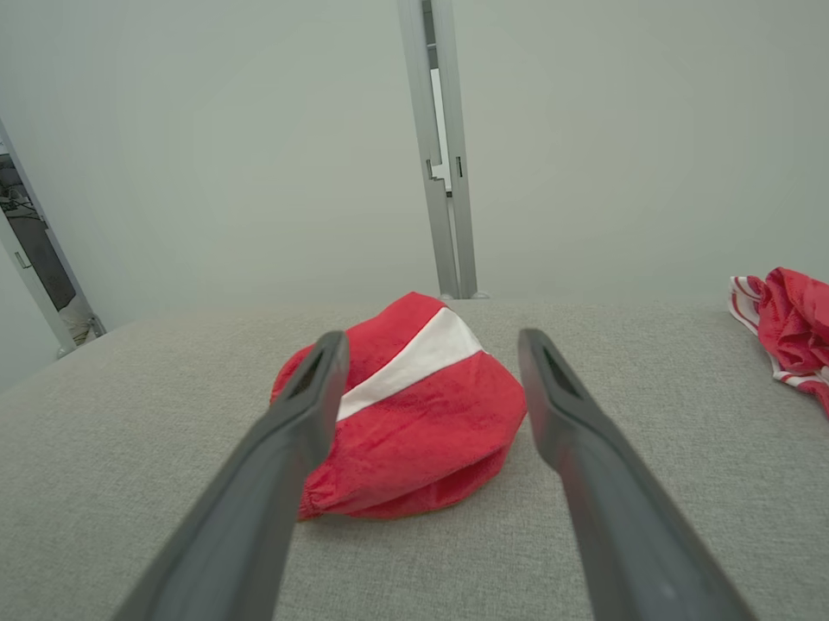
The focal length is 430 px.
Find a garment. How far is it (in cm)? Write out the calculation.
Pixel: (419, 413)
Opposite edges: (396, 516), (452, 311)
Size in pixels = √((452 − 396)² + (516 − 311)²) = 213 px
Real size ≈ 12.6 cm
Distance from the camera = focal length × real size ÷ size in pixels = 430 × 12.6 ÷ 213 = 25.4 cm
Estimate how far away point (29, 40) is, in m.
0.855
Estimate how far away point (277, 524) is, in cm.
6.8
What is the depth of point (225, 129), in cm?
83.9
